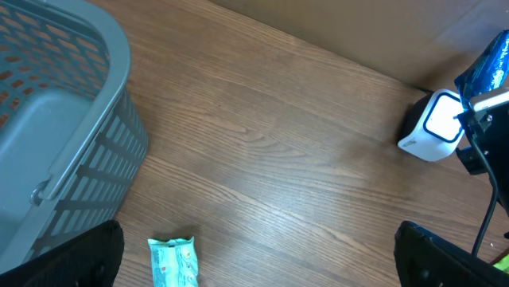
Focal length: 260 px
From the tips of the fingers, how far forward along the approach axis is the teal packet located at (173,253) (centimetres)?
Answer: 22.2 cm.
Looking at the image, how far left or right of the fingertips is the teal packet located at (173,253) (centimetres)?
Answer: 13.2 cm to the left.
